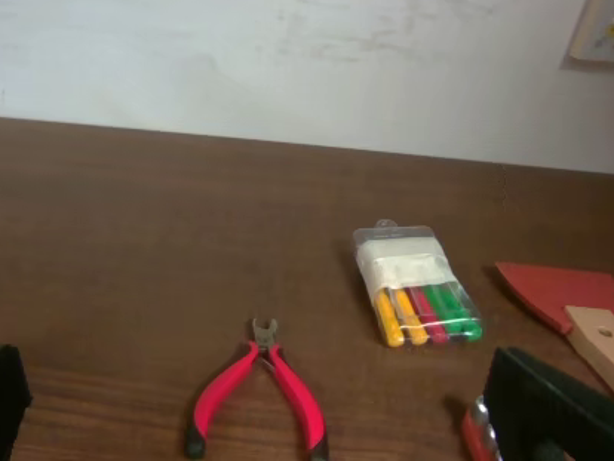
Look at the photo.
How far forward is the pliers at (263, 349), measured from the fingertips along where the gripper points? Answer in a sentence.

In the pointing direction, the distance still to close between the jaws and the pliers at (263, 349) is 16.9 cm.

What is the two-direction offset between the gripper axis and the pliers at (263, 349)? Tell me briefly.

Move 0.7 cm to the right and 14.9 cm down.

